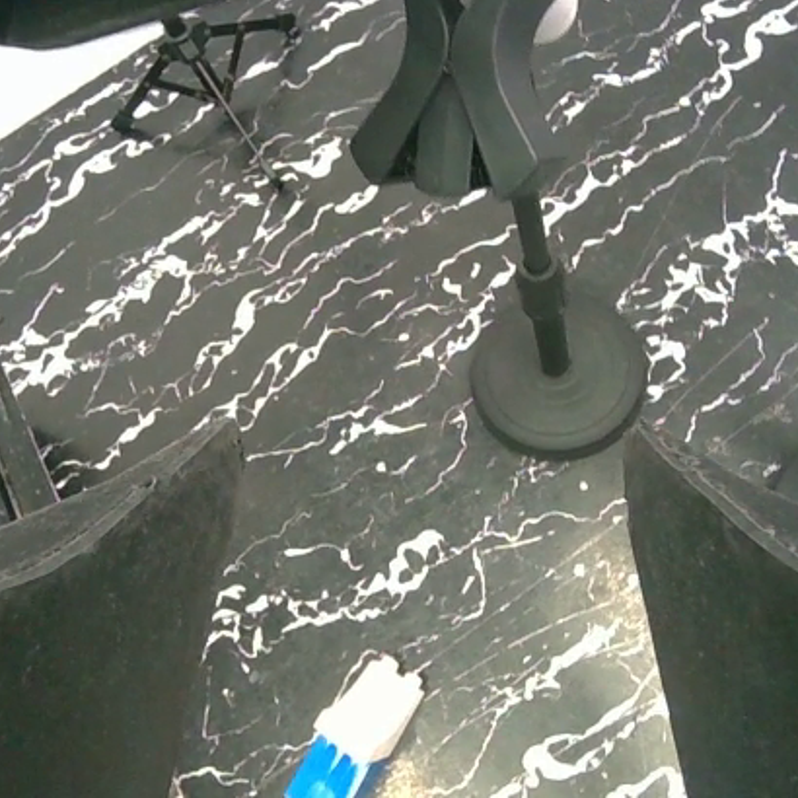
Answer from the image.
To slide the round-based stand at <567, 417> toward the centre of the photo, which side of it should I push, left or right?
Right
If you stood where the camera is, facing the same way, which way, right or left, would you turn your head to look straight at the round-based stand at <567, 417>?
Right
